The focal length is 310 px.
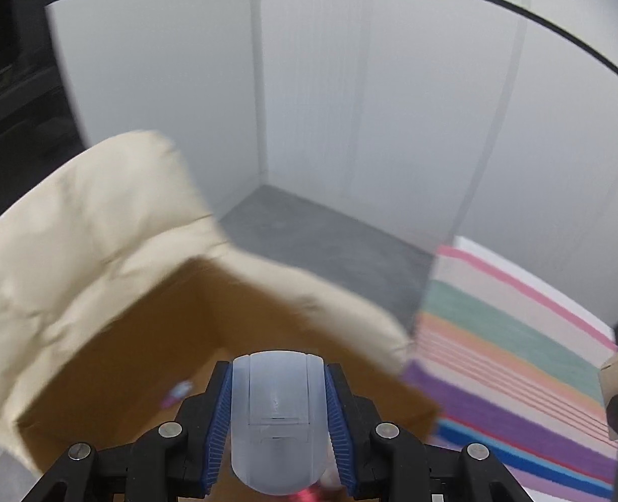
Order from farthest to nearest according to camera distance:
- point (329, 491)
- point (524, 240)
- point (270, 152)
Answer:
point (270, 152) → point (524, 240) → point (329, 491)

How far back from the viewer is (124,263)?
0.416 m

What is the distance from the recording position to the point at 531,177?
2.641ft

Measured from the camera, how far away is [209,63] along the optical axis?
2.815ft

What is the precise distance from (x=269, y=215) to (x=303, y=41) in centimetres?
74.2

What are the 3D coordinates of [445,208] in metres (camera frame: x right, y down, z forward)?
(0.508, -0.168, 1.071)

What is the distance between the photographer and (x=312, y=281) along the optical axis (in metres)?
0.428

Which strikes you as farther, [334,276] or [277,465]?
[334,276]

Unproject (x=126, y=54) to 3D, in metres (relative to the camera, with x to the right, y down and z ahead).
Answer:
(-0.447, -0.540, 0.588)

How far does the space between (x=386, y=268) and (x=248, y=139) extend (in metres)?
0.768

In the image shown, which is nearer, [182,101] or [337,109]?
[182,101]

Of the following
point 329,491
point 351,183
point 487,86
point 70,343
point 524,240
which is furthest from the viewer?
point 351,183

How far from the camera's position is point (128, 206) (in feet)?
1.255

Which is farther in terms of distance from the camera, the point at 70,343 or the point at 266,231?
the point at 266,231

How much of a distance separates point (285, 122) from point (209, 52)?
446 mm

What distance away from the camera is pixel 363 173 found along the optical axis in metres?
1.173

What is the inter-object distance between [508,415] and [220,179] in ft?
3.911

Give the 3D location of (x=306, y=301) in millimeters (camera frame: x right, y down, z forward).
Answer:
(-3, 68, 416)

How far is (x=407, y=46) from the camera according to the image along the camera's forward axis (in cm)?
77.6

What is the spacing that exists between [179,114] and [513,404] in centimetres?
110.9

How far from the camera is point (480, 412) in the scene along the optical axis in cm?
37.2

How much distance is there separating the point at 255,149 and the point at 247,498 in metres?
1.284

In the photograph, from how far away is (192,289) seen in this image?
0.335m
